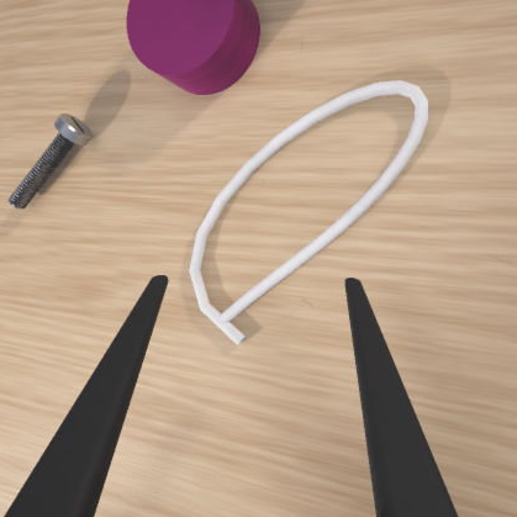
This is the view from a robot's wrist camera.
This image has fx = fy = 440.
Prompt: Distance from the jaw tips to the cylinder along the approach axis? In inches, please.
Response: Roughly 4.1 inches.

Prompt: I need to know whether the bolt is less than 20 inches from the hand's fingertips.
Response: Yes.

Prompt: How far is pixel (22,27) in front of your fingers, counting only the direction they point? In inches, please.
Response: Roughly 7.2 inches.

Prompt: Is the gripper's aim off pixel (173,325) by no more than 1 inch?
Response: No.

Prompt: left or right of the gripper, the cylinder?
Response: Left.

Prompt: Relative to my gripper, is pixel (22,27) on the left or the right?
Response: Left.

